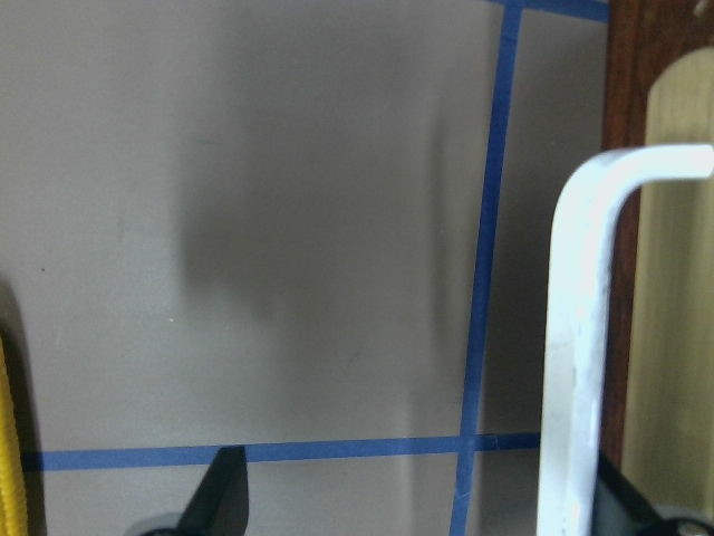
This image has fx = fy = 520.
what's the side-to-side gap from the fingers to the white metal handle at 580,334 Right by 45 millimetres.
